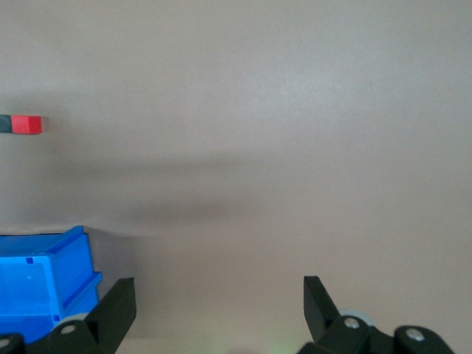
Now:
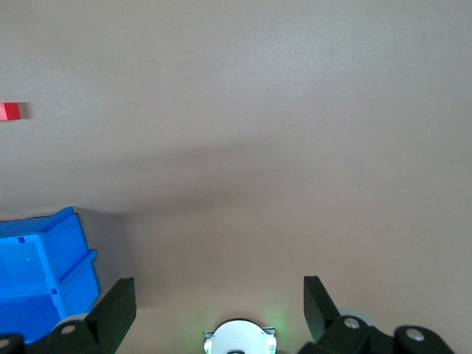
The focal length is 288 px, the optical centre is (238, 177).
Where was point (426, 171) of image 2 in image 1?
[453, 218]
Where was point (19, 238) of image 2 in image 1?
[28, 258]
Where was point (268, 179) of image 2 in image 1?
[288, 214]
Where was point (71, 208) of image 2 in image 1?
[81, 228]
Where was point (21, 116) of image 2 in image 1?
[42, 131]
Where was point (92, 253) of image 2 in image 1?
[97, 276]
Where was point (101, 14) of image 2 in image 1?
[135, 37]
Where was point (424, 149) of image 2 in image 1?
[453, 195]
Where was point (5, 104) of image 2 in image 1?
[29, 117]
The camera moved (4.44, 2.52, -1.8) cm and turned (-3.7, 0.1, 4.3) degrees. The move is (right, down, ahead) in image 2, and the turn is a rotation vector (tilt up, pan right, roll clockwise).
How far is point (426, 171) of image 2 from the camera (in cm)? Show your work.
Match in image 1: (453, 218)
Lens distortion: small
Without the rotation = (453, 218) rotated by (3.7, -0.1, -4.3) degrees = (453, 183)
Parallax in x = 453 - 426 = 27 px
Pixels from centre = 453 - 238 = 215 px
Depth = (focal length * move right - pixels from centre * move ahead) / parallax = (288 * 4.44 - 215 * (-1.8)) / 27 = (1278.72 - (-387)) / 27 = 1665.72 / 27 = 61.7 cm
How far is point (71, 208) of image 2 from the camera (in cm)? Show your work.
Match in image 1: (81, 228)
Lens distortion: small
Without the rotation = (81, 228) rotated by (3.7, -0.1, -4.3) degrees = (86, 221)
Parallax in x = 86 - 71 = 15 px
Pixels from centre = 86 - 238 = -152 px
Depth = (focal length * move right - pixels from centre * move ahead) / parallax = (288 * 4.44 - (-152) * (-1.8)) / 15 = (1278.72 - 273.6) / 15 = 1005.12 / 15 = 67.0 cm
